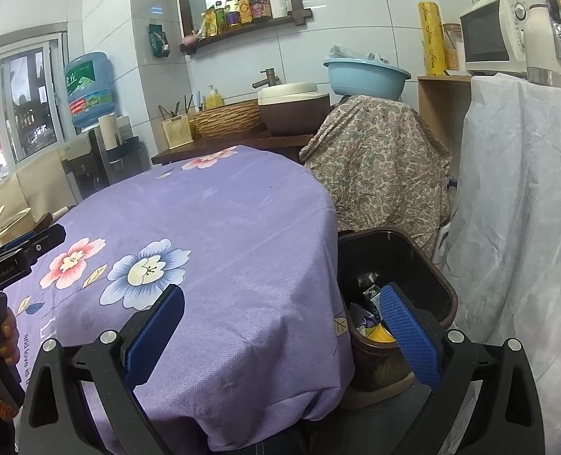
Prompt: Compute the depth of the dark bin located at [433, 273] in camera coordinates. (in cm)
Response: Maybe 40.3 centimetres.

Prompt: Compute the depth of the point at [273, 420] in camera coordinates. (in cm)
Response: Maybe 21.8 centimetres.

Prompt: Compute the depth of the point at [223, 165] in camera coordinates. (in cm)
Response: Maybe 55.9 centimetres.

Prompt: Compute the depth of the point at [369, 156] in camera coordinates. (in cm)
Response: Maybe 77.4 centimetres.

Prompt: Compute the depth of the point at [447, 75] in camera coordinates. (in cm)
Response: Maybe 58.3 centimetres.

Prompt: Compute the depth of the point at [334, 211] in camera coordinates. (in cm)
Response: Maybe 36.2 centimetres.

